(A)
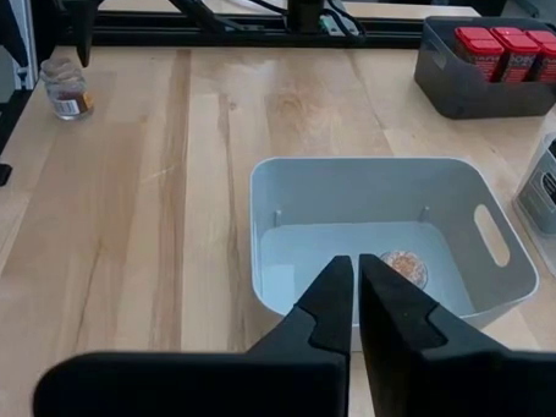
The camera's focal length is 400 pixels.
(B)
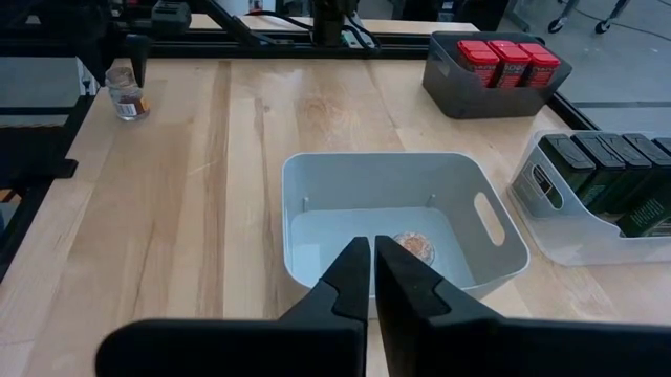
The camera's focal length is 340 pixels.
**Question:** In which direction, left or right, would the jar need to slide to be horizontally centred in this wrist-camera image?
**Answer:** right

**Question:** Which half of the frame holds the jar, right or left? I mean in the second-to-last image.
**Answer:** left

